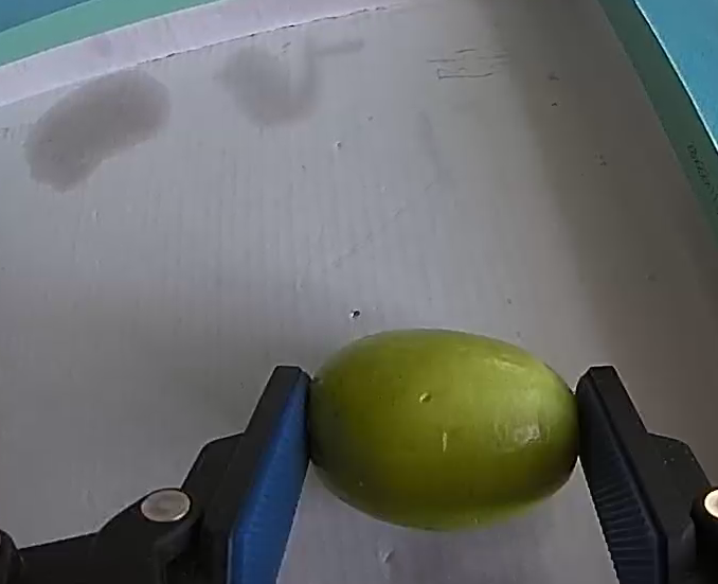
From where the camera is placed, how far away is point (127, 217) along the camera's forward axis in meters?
0.190

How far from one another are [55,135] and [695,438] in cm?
22.3

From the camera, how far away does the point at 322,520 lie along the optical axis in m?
0.140

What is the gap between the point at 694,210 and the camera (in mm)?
143

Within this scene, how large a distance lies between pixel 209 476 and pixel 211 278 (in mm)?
90

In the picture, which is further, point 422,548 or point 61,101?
point 61,101

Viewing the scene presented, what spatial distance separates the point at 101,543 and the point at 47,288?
0.425 feet

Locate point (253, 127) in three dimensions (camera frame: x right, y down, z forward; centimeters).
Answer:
(-3.4, -5.0, 19.7)

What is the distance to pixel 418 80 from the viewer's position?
0.193 metres

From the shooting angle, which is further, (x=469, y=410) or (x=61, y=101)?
(x=61, y=101)

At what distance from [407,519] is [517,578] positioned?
0.120 feet

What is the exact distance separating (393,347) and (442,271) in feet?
0.170

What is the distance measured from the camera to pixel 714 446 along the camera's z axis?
0.128 m

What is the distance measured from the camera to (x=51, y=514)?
15.1 centimetres

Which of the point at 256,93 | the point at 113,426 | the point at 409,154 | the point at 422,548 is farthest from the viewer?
the point at 256,93

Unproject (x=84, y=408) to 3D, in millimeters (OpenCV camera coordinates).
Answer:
(-75, 33, 163)

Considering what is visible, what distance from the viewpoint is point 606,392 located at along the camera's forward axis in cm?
10.2

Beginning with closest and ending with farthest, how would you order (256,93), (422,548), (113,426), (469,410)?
(469,410)
(422,548)
(113,426)
(256,93)

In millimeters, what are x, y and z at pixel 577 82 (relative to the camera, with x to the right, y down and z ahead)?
(66, -63, 180)

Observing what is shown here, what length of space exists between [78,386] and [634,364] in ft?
0.470

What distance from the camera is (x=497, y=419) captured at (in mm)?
103

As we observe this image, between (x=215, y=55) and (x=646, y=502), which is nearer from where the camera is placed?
(x=646, y=502)

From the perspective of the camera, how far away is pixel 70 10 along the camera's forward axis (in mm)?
204
